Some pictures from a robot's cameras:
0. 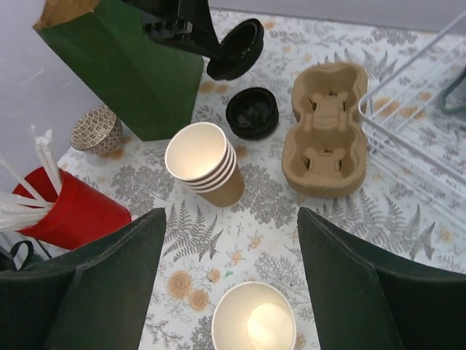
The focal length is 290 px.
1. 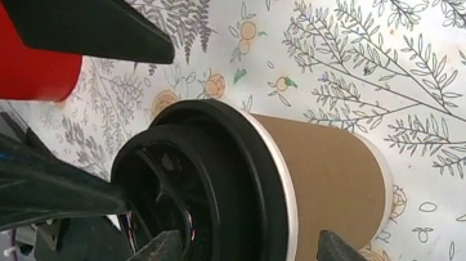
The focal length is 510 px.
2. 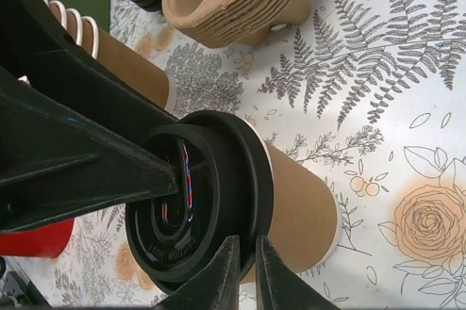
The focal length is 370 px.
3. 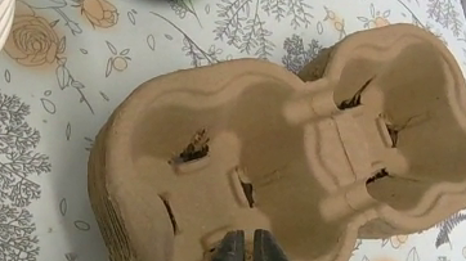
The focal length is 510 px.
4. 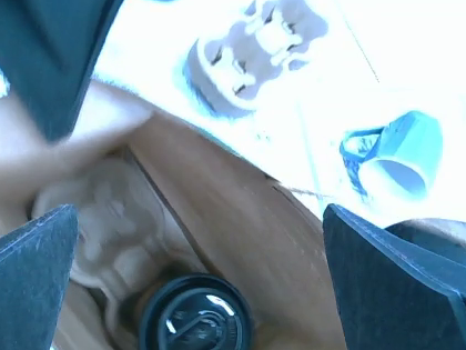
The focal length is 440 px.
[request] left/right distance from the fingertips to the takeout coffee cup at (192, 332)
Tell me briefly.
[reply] From here, 0.8 centimeters left.
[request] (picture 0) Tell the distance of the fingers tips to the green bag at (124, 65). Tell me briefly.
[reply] My estimate: 36.4 centimeters.
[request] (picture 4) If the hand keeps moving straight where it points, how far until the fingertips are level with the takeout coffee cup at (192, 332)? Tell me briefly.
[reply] Roughly 3.6 centimeters ahead of the tips.
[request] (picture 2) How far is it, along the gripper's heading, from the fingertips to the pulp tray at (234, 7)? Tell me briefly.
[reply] I'd say 15.0 centimeters.
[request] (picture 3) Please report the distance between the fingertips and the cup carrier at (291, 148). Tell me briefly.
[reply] approx 8.9 centimeters
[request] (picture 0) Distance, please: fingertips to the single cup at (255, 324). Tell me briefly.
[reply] Close to 28.0 centimeters.
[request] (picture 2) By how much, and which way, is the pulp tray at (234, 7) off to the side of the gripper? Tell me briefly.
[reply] About 1.0 centimeters left, I think.
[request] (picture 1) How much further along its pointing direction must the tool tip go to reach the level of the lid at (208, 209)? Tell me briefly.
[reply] About 2.1 centimeters along the axis.
